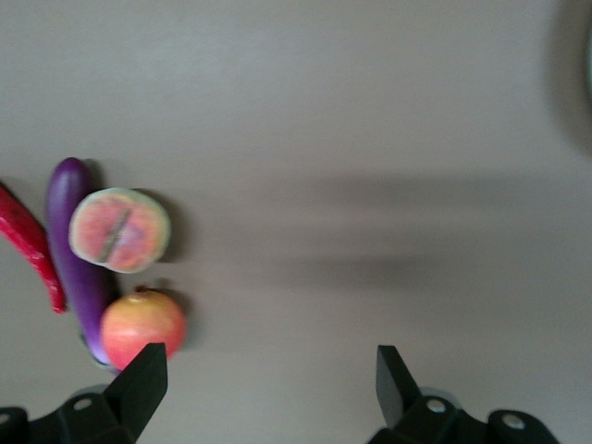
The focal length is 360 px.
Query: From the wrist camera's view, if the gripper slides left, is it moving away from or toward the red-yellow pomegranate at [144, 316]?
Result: Toward.
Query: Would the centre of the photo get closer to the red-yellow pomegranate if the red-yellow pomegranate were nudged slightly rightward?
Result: Yes.
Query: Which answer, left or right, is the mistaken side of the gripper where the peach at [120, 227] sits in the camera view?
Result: Right.
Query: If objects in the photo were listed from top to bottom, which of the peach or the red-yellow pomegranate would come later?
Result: The red-yellow pomegranate.
